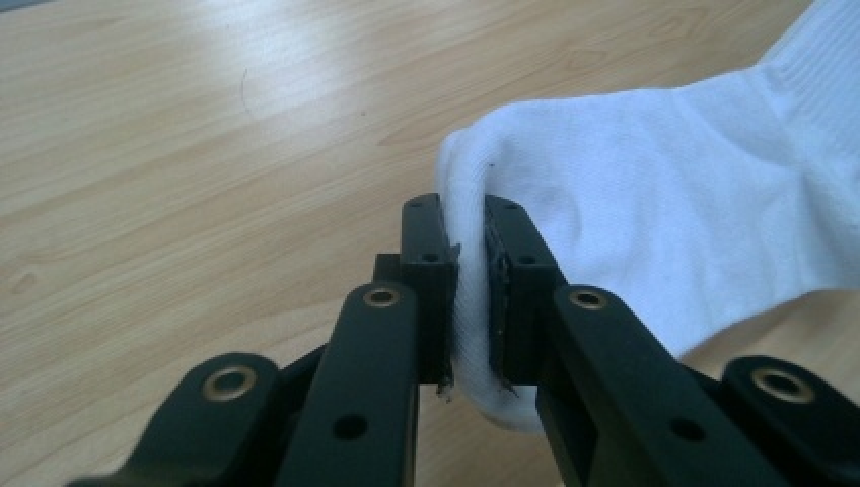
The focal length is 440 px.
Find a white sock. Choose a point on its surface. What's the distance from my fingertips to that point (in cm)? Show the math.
Where the fingertips would meet: at (469, 251), depth: about 11.2 cm
White sock: at (684, 187), depth: about 13.4 cm
Ahead = object depth - fingertip depth = 13.4 - 11.2 = 2.2 cm
Right of the fingertips: about 6.8 cm
Down from the fingertips: about -1.9 cm
Total distance = sqrt(ahead^2 + right^2 + down^2) = sqrt(2.2^2 + 6.8^2 + (-1.9)^2) = 7.4 cm
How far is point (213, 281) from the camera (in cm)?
17.5
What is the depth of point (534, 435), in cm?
15.0
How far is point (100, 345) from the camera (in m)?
0.159
